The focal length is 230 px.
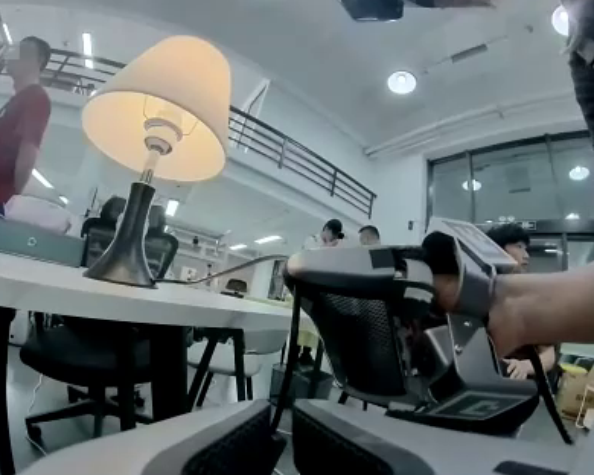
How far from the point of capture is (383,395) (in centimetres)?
13.9

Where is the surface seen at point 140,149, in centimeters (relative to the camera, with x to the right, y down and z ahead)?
(-24.5, -15.2, 33.0)

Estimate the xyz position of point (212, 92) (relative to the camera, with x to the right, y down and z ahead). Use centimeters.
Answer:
(-10.4, -19.1, 27.5)

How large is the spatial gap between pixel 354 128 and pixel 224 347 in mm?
5810

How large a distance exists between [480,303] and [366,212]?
5472mm

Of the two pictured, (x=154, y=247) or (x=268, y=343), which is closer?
(x=268, y=343)

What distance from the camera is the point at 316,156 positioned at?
4670 millimetres

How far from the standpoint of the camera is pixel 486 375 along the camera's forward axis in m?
0.088

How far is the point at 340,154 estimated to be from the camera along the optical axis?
519.9 cm

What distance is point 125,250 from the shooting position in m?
0.243

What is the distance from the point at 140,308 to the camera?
0.120 metres

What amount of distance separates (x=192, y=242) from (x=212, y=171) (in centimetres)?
302.1

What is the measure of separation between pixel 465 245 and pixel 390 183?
18.805 feet

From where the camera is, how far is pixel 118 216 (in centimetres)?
104.8

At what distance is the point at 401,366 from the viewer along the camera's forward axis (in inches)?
5.84

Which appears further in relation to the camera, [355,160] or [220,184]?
[355,160]

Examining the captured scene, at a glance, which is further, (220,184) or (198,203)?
(198,203)

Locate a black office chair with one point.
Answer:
[87, 350]
